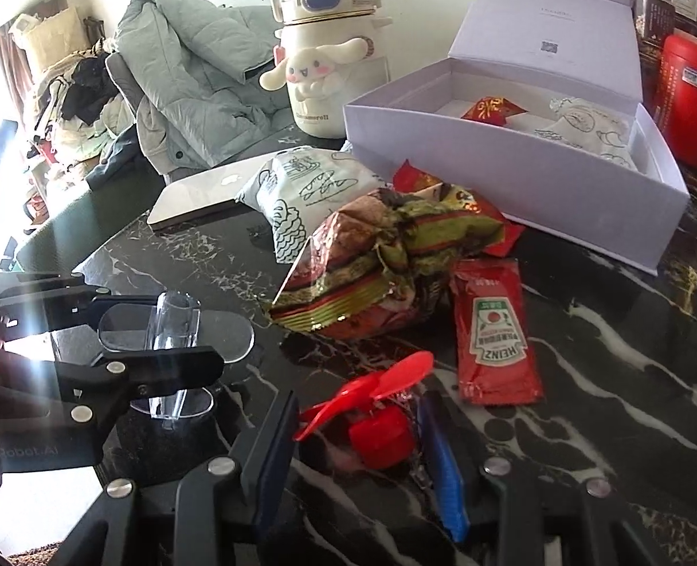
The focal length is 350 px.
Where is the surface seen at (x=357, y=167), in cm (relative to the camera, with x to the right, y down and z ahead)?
(0.5, -6.4, 18.8)

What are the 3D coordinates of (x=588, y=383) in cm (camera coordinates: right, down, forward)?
(10.5, 4.2, 12.3)

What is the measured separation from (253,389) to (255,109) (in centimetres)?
81.6

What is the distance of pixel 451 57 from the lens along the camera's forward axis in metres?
0.331

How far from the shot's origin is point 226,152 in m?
0.684

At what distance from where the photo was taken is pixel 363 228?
126 millimetres

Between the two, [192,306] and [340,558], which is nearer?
[340,558]

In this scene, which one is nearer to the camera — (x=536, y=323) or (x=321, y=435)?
(x=321, y=435)

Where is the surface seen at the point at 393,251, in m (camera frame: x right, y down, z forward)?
(0.015, -0.011, 0.121)

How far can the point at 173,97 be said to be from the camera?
0.606 m

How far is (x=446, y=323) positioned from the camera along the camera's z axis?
157 mm

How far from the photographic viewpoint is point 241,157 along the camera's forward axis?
32.8cm

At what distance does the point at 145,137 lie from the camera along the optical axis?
656 millimetres

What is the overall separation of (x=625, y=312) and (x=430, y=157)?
0.481ft

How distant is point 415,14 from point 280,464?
32.28 inches

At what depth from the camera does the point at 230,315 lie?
0.179 metres

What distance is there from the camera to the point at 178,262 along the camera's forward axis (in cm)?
22.0

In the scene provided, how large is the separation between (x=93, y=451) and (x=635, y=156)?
42.3 centimetres

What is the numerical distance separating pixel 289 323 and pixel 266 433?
0.064 metres

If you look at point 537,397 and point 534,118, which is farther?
point 534,118

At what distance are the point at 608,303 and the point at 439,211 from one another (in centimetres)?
10.9

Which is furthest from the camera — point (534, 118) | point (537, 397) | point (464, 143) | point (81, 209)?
point (81, 209)

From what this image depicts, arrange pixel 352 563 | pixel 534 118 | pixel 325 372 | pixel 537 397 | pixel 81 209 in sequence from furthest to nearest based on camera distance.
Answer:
pixel 81 209, pixel 534 118, pixel 325 372, pixel 537 397, pixel 352 563
